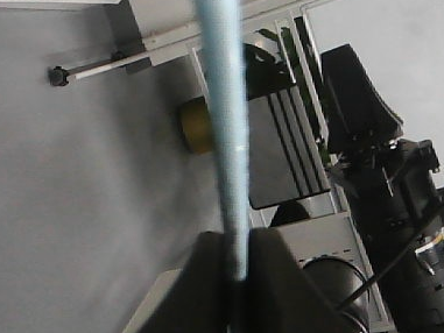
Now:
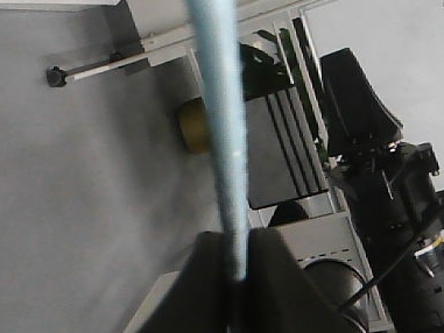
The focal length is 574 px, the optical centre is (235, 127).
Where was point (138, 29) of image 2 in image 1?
[139, 28]
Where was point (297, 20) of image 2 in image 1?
[299, 19]
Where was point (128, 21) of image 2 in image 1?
[130, 20]
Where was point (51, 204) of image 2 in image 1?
[53, 203]
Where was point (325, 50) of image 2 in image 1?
[326, 47]
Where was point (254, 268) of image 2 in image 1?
on the gripper
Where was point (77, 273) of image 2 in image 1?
[79, 272]
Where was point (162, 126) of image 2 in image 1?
[163, 125]
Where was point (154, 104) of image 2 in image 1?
[155, 103]
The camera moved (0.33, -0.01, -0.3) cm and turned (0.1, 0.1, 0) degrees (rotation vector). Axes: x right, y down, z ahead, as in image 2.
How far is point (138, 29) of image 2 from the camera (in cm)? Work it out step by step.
Same point in image 1: (139, 28)
Lens distortion: small
Without the rotation = (139, 28) rotated by (-0.1, -0.1, 0) degrees = (138, 29)
Shift in x = 138 - 138 = 0 px, too small to triangulate
Depth: about 245.7 cm
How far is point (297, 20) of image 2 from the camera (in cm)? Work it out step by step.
Same point in image 1: (299, 19)
Lens distortion: small
Without the rotation = (299, 19) rotated by (-0.1, -0.1, 0) degrees = (298, 20)
Shift in x = 298 - 297 = 1 px, too small to triangulate
Depth: about 213.3 cm
